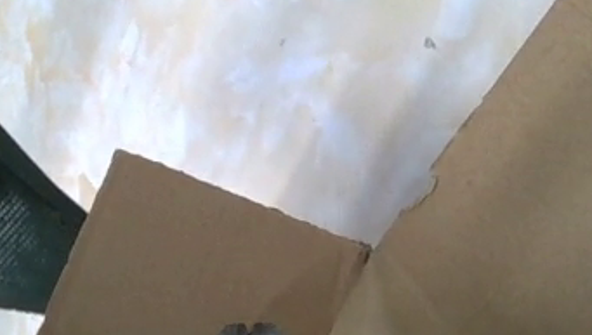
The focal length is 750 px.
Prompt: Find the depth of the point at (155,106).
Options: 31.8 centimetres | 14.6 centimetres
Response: 31.8 centimetres

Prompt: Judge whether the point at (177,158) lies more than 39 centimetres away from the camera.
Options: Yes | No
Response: No

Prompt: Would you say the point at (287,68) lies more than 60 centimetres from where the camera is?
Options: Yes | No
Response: No

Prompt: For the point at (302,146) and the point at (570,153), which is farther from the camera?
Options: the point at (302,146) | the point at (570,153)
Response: the point at (302,146)

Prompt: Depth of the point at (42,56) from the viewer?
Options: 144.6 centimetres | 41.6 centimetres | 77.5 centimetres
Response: 41.6 centimetres

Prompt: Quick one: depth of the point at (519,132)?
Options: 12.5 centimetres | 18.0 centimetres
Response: 18.0 centimetres

